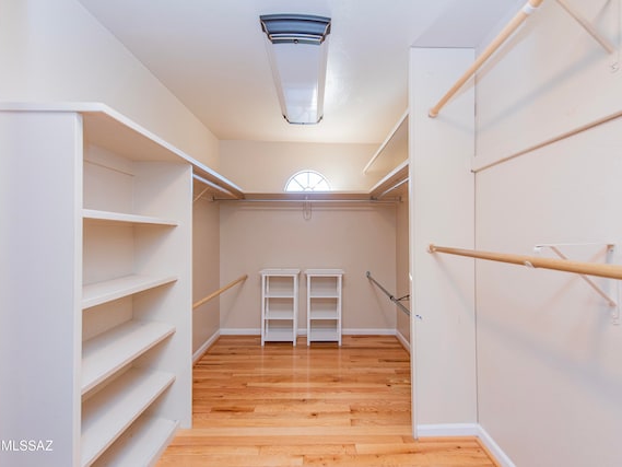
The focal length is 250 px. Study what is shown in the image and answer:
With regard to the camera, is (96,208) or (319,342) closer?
(96,208)

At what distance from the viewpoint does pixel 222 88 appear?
204cm

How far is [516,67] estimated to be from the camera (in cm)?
128

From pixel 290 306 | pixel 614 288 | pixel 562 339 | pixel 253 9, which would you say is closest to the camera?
pixel 614 288

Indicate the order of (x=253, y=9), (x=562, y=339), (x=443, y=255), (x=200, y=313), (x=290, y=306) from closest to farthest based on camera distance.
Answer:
(x=562, y=339) → (x=253, y=9) → (x=443, y=255) → (x=200, y=313) → (x=290, y=306)

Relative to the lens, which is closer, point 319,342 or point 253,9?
point 253,9

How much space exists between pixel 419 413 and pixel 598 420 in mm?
882

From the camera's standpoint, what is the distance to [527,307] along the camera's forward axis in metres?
1.21

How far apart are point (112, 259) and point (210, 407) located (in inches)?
49.9

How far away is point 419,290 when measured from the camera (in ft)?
5.24

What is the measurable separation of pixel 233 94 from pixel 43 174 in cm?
161

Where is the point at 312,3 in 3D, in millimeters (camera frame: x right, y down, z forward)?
(4, -1148, 1275)

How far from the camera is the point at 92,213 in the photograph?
3.18 ft

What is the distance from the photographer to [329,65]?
5.72ft

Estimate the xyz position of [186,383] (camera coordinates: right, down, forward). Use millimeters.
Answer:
(-809, 971, 1638)

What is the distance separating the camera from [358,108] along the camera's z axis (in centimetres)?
237

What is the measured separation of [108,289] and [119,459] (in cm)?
89

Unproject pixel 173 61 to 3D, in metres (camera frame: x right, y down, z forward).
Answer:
(-0.93, -1.16, 1.71)

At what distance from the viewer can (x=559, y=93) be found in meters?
1.06

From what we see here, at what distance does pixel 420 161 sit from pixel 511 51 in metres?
0.65

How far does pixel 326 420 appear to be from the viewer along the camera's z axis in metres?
1.73

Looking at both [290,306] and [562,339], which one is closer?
[562,339]

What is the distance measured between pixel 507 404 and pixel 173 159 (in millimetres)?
2333
